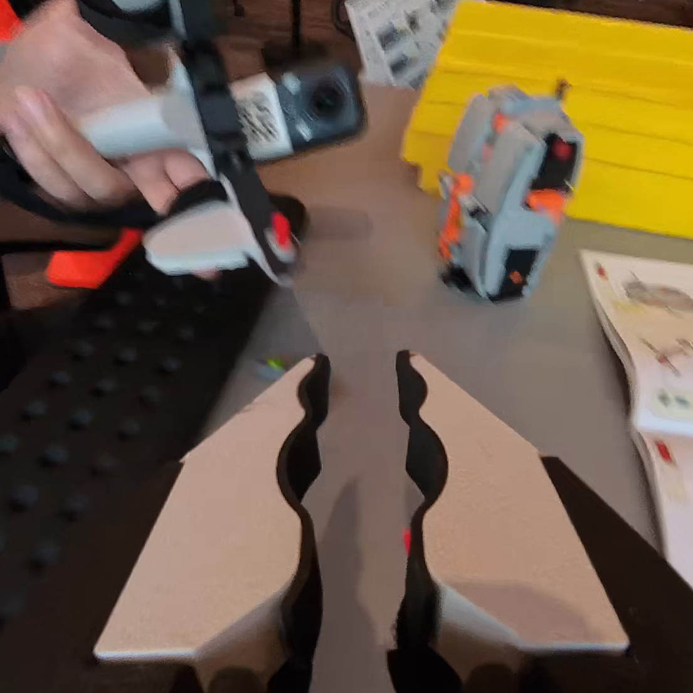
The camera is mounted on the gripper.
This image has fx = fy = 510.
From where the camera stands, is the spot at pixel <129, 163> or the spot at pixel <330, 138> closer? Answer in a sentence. The spot at pixel <129, 163> is closest.
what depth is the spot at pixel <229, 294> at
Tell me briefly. Somewhere near 31 cm.
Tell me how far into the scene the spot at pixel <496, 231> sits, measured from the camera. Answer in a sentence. I'd estimate 31 cm.
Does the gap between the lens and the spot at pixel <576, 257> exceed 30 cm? yes
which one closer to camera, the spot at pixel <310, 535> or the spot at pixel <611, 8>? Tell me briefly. The spot at pixel <310, 535>, I think.
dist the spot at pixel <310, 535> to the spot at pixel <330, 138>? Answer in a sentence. I'd say 29 cm.
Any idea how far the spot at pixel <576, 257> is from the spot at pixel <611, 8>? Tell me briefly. Roughly 506 cm in a straight line.
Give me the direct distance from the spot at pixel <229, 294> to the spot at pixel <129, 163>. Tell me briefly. Roughly 8 cm.
